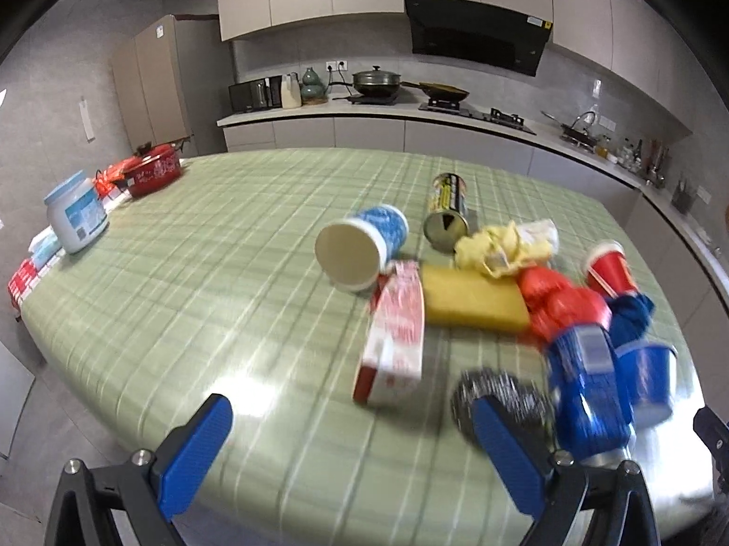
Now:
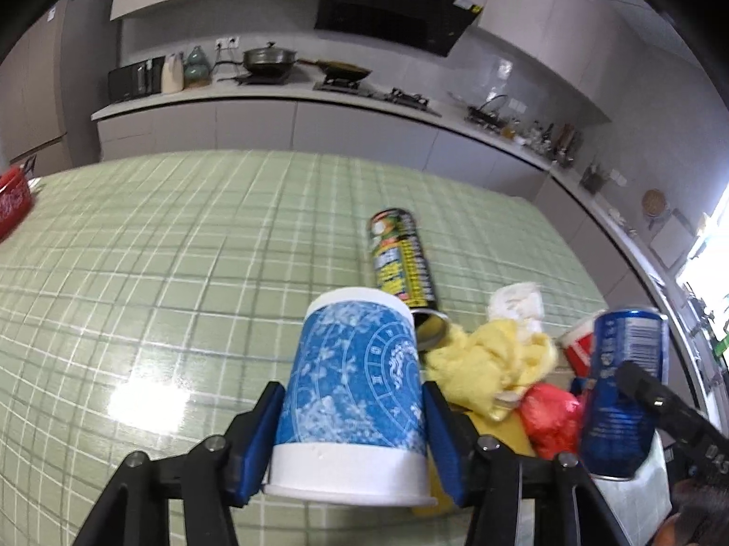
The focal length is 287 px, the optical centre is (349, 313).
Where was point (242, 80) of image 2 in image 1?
[355, 99]
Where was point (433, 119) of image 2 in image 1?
[528, 137]
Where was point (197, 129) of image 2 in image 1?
[318, 141]
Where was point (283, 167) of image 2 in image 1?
[384, 159]
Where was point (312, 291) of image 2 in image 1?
hidden
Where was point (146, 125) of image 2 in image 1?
[271, 134]
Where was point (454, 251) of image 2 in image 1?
[501, 210]
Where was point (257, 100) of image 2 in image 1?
[370, 117]
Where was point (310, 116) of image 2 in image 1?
[419, 133]
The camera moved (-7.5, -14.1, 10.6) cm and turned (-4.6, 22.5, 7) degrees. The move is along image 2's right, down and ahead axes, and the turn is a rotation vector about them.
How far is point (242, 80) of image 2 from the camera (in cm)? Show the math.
Match in image 1: (355, 99)
Lens distortion: too large to triangulate
Depth ≈ 114.1 cm
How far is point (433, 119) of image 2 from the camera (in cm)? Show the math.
Match in image 1: (528, 137)
Lens distortion: too large to triangulate
Depth ≈ 124.7 cm
